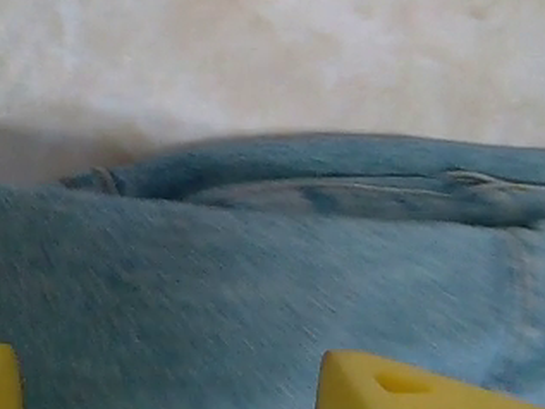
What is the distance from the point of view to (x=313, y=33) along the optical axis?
196mm

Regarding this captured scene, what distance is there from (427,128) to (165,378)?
0.457ft

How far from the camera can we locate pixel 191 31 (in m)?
0.17

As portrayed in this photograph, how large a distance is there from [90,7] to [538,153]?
0.624 feet

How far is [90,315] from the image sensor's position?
0.417ft

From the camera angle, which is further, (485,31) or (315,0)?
(485,31)

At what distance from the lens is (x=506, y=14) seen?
0.829 feet

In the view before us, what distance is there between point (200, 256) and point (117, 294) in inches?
0.76

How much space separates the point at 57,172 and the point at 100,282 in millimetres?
40

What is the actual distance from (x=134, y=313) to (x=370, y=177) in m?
0.10

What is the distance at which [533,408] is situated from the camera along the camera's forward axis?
8.1 cm

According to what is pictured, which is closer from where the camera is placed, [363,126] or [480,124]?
[363,126]

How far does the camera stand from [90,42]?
6.00 inches

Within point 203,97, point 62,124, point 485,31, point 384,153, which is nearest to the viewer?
point 62,124

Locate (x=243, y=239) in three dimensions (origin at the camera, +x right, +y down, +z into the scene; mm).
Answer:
(-7, 7, 147)

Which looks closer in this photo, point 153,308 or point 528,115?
point 153,308

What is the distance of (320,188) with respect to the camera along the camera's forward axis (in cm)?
19.8

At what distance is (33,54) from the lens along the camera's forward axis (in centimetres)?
14.4

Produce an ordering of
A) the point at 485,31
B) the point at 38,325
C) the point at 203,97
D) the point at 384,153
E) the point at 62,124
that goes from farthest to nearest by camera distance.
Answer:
the point at 485,31 > the point at 384,153 > the point at 203,97 > the point at 62,124 > the point at 38,325

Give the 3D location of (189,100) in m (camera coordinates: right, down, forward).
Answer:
(-0.022, -0.027, 0.174)

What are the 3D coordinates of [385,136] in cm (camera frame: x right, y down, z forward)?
(3.6, -2.2, 22.5)

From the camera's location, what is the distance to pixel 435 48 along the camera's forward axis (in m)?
0.23
